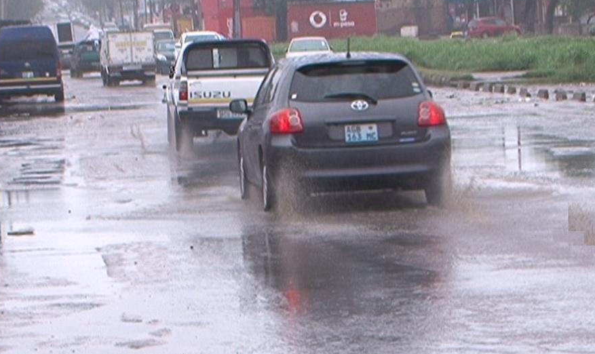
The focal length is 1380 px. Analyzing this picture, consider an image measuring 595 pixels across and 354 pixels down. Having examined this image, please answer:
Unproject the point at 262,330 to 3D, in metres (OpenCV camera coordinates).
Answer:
(-0.21, 0.91, 8.22)

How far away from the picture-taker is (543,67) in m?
40.6

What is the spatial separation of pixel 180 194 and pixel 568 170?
4.47 meters

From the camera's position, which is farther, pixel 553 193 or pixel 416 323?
pixel 553 193

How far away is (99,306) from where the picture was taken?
918cm

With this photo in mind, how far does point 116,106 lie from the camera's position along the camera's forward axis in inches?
1443

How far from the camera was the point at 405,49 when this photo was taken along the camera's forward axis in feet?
179

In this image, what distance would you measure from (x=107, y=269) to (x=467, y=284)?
2.89 meters

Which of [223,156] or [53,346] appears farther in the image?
[223,156]

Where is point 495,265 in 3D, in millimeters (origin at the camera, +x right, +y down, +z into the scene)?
(1441, 644, 10060)

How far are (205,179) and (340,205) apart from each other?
3.94 metres

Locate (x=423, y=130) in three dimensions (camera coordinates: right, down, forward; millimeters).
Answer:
(1194, -442, 13159)

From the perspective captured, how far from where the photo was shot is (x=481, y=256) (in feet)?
34.5

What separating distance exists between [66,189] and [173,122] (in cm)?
588

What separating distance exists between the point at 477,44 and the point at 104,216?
125 ft

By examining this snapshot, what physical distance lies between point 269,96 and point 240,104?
1.14 meters

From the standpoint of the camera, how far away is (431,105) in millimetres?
13282

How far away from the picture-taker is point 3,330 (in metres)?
8.50

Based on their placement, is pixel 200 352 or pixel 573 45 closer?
pixel 200 352

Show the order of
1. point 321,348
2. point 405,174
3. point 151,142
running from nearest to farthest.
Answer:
point 321,348 → point 405,174 → point 151,142

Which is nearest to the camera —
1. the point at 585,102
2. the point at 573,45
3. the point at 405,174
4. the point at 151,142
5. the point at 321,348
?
the point at 321,348

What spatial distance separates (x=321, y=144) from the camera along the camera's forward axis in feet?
42.7

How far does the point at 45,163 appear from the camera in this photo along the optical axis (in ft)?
67.3
